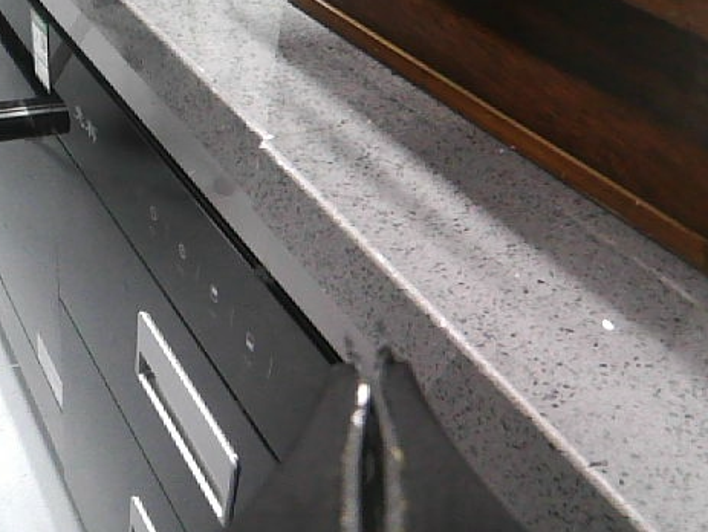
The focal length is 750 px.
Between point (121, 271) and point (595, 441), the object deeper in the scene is point (121, 271).
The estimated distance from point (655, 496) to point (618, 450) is 1.7 centimeters.
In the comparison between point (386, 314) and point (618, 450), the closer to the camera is point (618, 450).
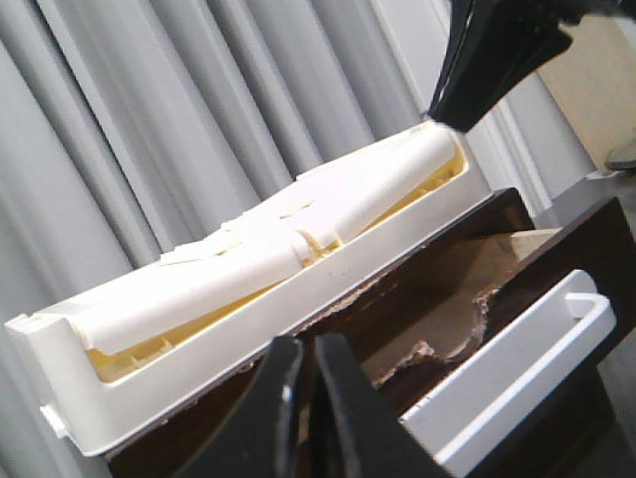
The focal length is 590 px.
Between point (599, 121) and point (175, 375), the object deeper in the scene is point (599, 121).
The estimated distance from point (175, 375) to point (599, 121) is 112.8 centimeters.
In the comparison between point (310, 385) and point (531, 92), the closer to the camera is point (310, 385).
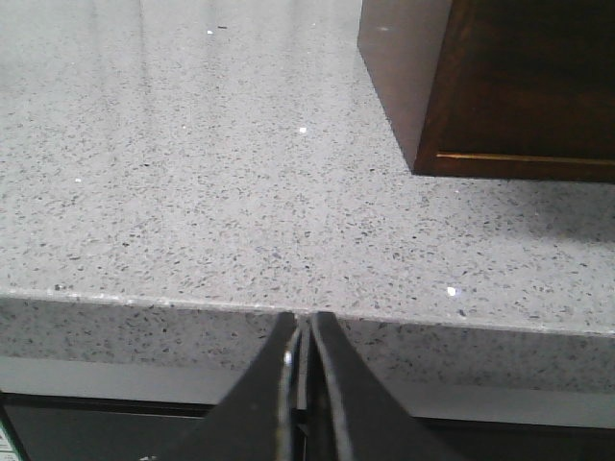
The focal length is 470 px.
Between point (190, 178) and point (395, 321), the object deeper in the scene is point (190, 178).
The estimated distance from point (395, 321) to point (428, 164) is 11.6 centimeters.
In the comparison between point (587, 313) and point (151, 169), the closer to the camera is point (587, 313).
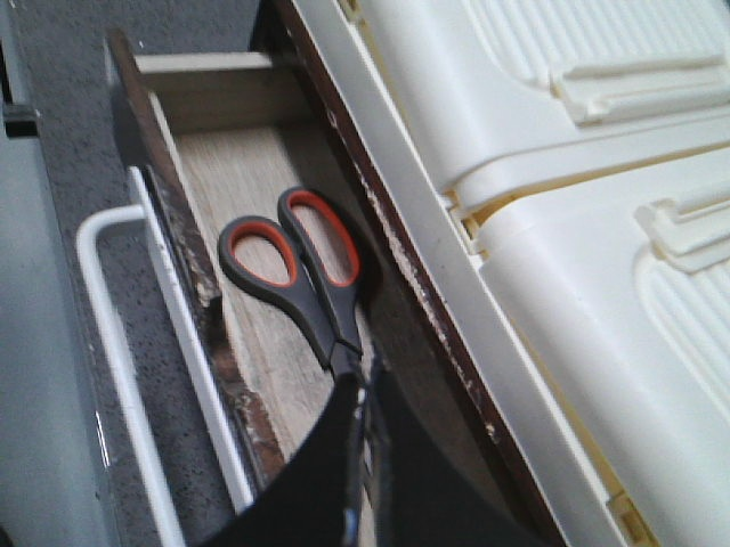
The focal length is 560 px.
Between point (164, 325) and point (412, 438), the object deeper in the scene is point (164, 325).
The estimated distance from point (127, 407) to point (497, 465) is 14.3 centimeters.
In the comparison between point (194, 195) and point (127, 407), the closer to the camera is point (127, 407).
